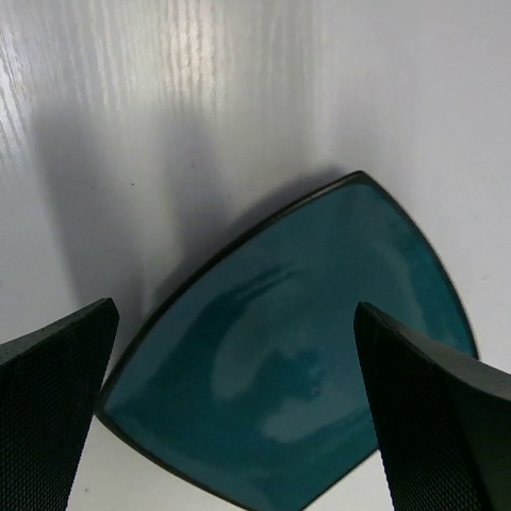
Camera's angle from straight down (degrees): 29
